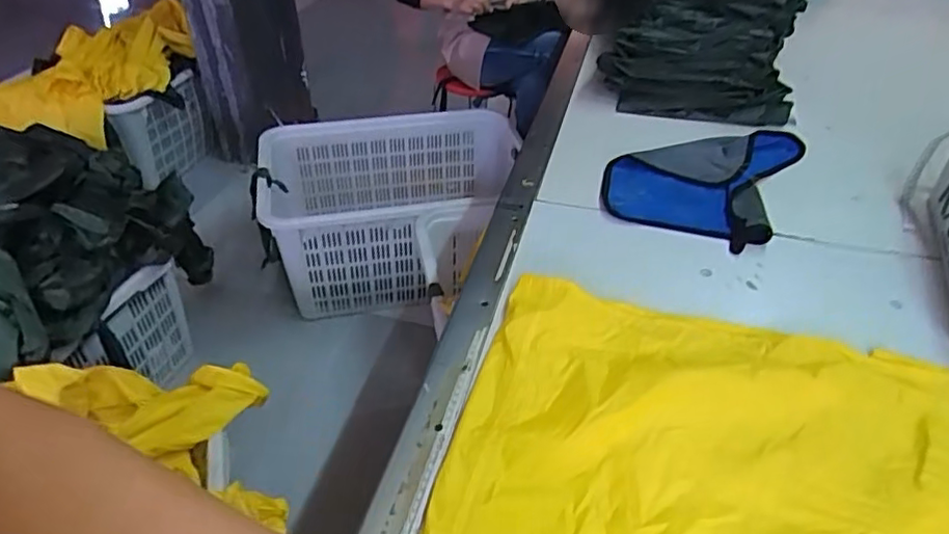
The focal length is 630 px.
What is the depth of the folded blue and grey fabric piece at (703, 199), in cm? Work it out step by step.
Edge pixels: (609, 161), (797, 161)
Actual size ≈ 29.9 cm
Size in pixels = 797 - 609 = 188 px
Distance = focal length · actual size / size in pixels = 630 · 29.9 / 188 = 100.2 cm
